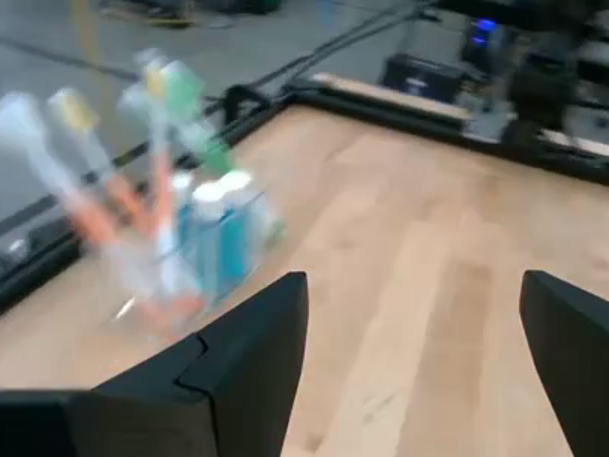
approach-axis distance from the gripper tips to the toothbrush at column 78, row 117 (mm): 224
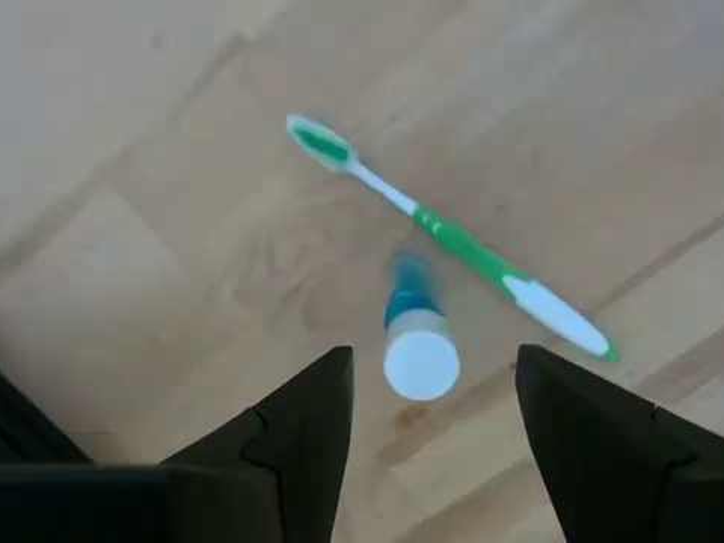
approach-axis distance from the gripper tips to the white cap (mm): 28
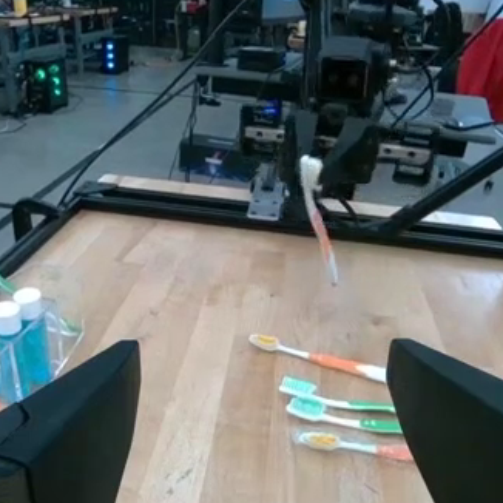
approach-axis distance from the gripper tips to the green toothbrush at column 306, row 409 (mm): 290
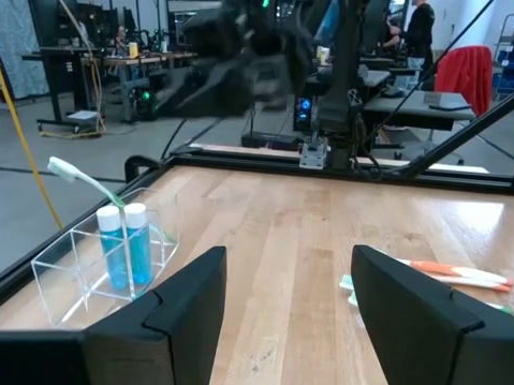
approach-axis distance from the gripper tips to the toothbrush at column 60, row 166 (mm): 257
